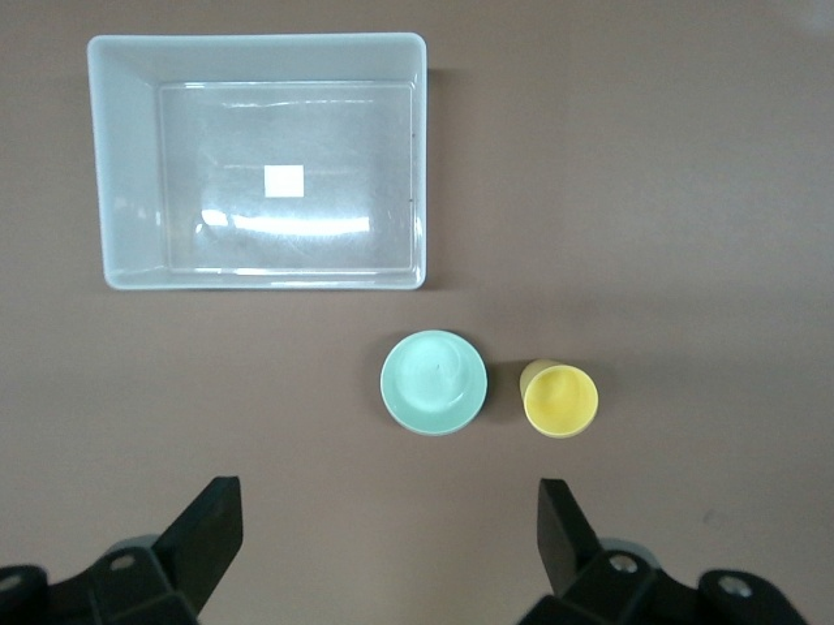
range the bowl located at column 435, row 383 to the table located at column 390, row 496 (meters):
0.15
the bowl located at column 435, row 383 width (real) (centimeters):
12
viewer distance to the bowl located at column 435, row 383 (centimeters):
60
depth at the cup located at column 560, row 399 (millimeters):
572
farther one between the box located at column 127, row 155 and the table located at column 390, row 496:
table
